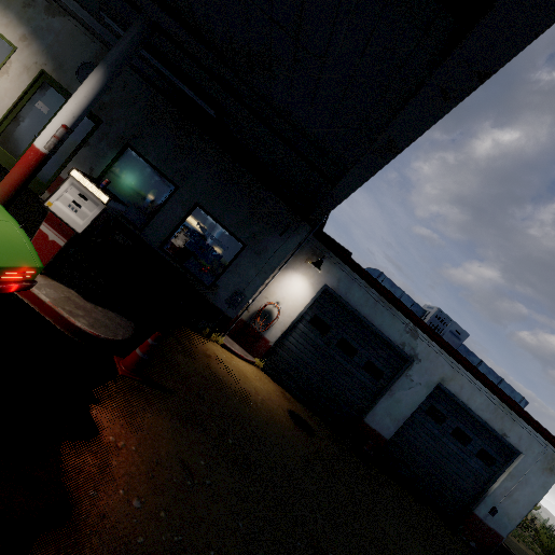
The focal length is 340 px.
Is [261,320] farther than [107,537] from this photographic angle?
Yes

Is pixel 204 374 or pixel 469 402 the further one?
pixel 469 402

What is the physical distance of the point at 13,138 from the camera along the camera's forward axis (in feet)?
29.5

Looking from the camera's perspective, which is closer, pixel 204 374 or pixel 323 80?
pixel 323 80

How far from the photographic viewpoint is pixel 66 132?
5.24 metres

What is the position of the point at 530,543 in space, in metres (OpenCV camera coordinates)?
(20.21, 21.28, 26.79)

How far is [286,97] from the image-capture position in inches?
182

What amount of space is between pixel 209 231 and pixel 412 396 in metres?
7.70

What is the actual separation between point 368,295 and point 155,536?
833 cm

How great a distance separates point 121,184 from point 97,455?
7435 millimetres

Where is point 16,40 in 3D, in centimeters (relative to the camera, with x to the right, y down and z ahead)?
(-651, -590, 882)

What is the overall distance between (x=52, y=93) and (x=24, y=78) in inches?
27.6

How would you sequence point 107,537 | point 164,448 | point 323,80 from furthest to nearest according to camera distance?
1. point 164,448
2. point 323,80
3. point 107,537

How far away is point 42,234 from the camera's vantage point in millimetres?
5053

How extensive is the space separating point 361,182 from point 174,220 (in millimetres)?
6068

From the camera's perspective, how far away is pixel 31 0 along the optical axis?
8804 mm

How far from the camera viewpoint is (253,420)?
6.64 m

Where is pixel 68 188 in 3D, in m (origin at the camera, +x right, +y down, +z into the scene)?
(-3.00, -1.27, 5.01)

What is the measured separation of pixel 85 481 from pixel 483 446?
11.7 m

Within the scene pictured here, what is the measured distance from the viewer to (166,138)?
900cm

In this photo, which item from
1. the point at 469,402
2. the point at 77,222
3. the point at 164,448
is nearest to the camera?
the point at 164,448

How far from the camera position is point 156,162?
29.6 ft

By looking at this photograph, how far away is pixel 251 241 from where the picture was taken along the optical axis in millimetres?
9151
